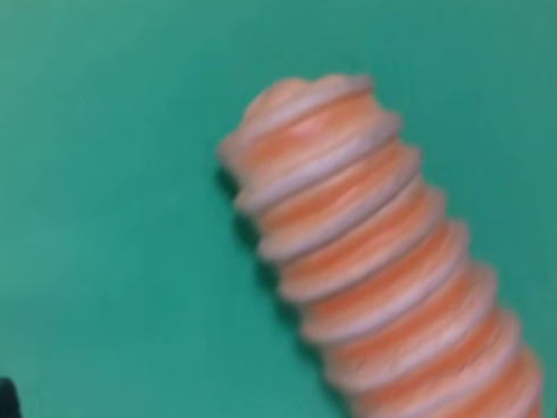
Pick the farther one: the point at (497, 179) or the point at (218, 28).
Of the point at (497, 179) and the point at (218, 28), the one farther from the camera is the point at (497, 179).
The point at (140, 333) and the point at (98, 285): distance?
The distance from the point at (140, 333) to the point at (98, 285) is 2.3cm.
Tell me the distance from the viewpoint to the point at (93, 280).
The distance between the lens and the point at (93, 280) is 24.0cm.
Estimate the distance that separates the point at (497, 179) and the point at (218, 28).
Straight-line distance, the point at (497, 179) to the point at (218, 28): 13.3cm.
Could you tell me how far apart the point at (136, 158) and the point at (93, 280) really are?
Straight-line distance, the point at (136, 158) to the point at (93, 280): 4.5cm.
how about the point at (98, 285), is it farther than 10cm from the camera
Yes
